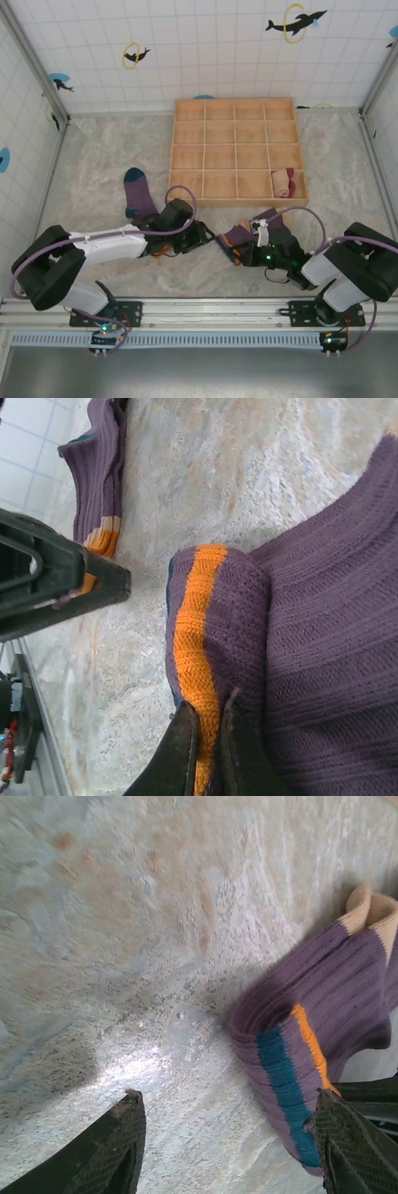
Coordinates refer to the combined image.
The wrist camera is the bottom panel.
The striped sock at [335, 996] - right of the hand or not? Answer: Yes.
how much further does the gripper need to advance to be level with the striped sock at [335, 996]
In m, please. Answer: 0.078 m.
